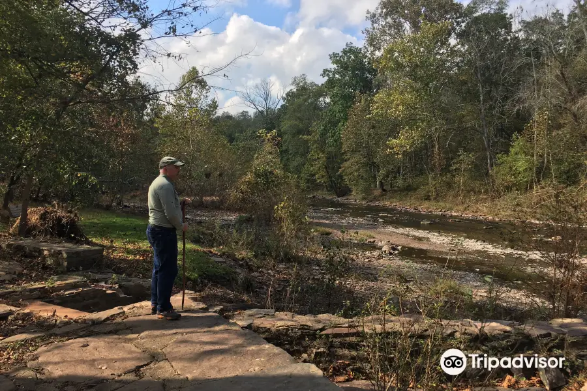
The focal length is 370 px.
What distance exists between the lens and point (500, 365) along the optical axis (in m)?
4.07

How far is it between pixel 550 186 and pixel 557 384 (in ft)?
11.3

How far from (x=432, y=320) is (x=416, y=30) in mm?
34587

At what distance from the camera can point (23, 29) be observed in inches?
223

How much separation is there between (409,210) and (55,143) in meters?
26.1

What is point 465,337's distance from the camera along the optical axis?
3.92m

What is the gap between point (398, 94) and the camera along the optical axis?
1093 inches

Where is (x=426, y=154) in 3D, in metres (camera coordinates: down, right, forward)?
(-4.08, 13.07, 36.03)

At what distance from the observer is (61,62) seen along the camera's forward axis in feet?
20.9

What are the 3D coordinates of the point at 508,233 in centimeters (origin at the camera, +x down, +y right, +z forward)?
(68, 381, 648)

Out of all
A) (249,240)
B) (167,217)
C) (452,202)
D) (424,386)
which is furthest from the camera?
(452,202)

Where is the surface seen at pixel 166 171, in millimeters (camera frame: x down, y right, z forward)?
(-298, -1544, 4453)

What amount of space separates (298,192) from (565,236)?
10321 millimetres

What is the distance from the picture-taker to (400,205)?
105 ft

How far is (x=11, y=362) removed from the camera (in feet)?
10.3

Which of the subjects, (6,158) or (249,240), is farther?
(249,240)

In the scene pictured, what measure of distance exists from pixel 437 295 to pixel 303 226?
19.4 ft

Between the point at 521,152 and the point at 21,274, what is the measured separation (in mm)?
26894

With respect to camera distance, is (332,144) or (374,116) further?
(332,144)

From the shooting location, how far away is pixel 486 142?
27.3 m

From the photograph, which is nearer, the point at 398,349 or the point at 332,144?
the point at 398,349

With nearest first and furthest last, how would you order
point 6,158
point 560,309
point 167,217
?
point 167,217, point 560,309, point 6,158

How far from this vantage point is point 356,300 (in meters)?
7.57
